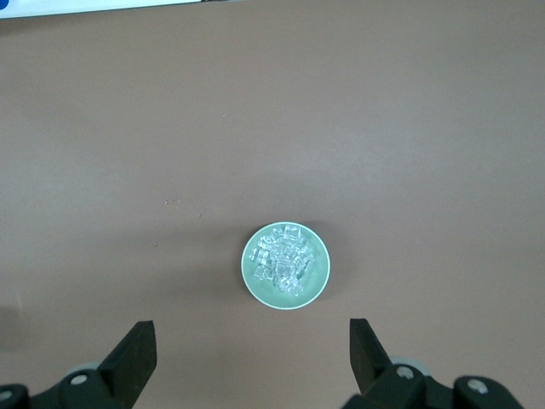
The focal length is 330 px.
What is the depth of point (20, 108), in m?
0.57
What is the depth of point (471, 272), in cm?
53.4
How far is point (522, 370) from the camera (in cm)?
53.6
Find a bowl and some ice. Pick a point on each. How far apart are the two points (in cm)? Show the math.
Bowl: at (311, 289), depth ≈ 51.3 cm
Ice: at (283, 261), depth ≈ 52.4 cm
Offset in the image plane ≈ 5.9 cm
Depth offset = 52.4 - 51.3 = 1.1 cm
Total distance = √(offset in the image plane² + depth offset²) = √(5.9² + 1.1²) = 6.0 cm
